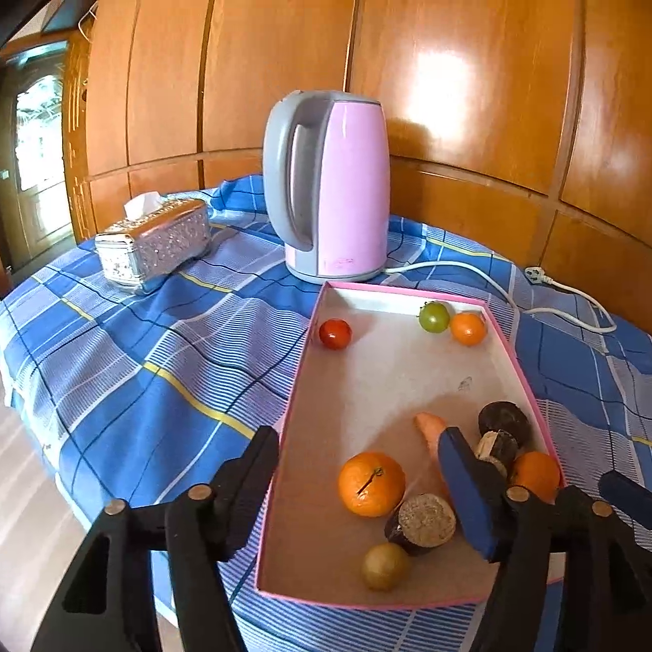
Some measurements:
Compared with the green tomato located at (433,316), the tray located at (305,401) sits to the left in the photo.
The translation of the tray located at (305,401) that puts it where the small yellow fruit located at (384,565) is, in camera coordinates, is 54 millimetres right, 71 millimetres down and 103 millimetres back.
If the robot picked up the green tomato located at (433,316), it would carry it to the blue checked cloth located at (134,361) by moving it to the left in the frame.
